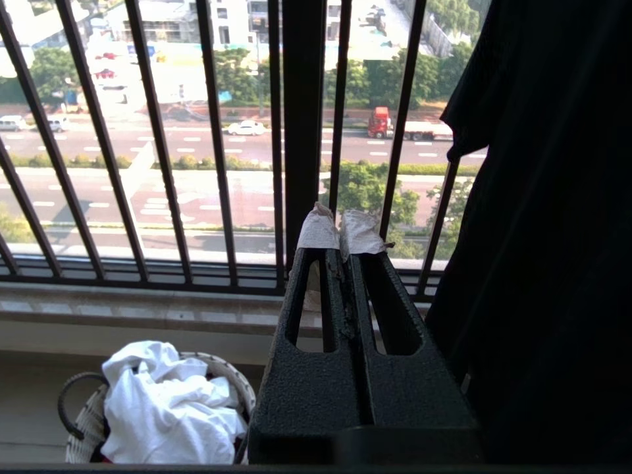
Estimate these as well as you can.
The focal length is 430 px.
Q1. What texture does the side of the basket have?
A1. A woven texture

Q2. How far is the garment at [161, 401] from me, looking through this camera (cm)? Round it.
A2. Roughly 85 centimetres.

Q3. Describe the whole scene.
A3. A black gripper with pale material wrapped on its two fingertips points toward dark railings high above a wide road. A basket holding white cloth sits on the floor at the lower left, and dark fabric hangs on the right. Outside, there are vehicles, trees and buildings in daylight.

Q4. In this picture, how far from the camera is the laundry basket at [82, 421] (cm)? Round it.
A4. Roughly 90 centimetres.

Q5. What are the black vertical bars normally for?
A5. Stopping people or things from falling out

